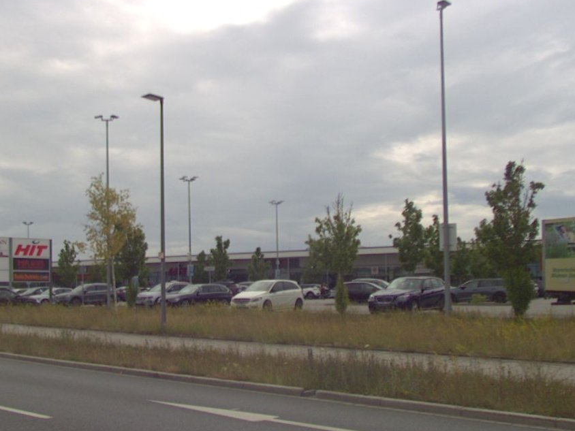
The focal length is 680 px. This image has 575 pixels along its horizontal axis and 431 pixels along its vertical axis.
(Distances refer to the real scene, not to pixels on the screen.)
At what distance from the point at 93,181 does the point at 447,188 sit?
41.4ft

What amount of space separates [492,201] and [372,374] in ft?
43.2

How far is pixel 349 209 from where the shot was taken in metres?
25.8

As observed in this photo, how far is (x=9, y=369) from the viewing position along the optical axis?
1245 centimetres

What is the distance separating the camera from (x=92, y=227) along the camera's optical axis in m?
24.3

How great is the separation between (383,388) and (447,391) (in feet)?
2.70

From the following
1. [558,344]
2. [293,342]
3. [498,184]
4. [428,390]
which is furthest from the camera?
[498,184]

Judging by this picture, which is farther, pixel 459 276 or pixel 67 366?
pixel 459 276

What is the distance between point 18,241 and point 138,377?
33.3 meters

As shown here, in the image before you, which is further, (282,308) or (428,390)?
(282,308)

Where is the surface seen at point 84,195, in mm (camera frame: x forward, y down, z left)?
(24698, -750, 7567)

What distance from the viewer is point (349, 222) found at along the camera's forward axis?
25765 millimetres

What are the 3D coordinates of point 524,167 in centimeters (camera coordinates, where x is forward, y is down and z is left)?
(2220, -138, -708)

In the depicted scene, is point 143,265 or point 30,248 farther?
point 30,248

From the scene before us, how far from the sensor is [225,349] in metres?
16.0

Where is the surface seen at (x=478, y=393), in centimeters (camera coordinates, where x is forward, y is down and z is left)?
(935, 232, -250)

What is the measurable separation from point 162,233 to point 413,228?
2293cm

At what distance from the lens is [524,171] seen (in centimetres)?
2234

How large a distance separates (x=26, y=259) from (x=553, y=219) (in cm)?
3068

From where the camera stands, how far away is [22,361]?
13.9 m

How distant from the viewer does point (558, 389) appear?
8.88 metres

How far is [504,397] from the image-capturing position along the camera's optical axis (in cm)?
888

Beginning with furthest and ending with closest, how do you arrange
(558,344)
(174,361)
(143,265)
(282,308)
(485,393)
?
(143,265) > (282,308) > (558,344) > (174,361) > (485,393)
